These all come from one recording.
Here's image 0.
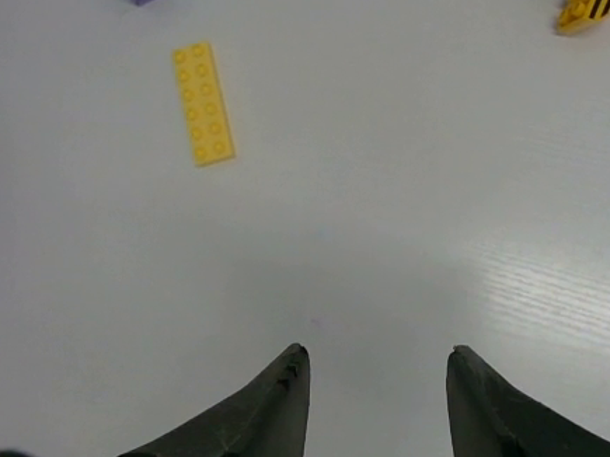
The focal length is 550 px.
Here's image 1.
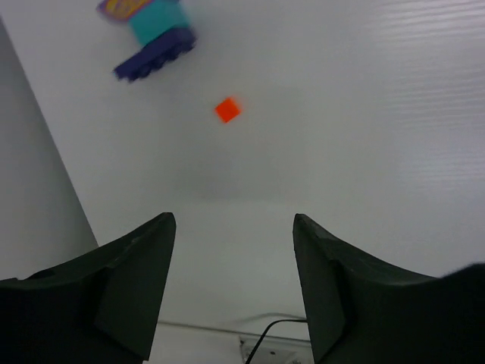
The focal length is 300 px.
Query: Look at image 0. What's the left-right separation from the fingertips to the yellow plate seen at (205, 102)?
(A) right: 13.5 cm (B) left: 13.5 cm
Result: B
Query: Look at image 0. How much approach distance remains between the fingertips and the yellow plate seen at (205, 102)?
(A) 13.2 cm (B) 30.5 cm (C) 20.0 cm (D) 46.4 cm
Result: B
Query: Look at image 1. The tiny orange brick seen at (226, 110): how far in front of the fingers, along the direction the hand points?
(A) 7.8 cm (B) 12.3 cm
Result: B
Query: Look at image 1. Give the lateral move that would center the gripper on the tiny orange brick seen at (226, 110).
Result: Left: 0.9 cm.
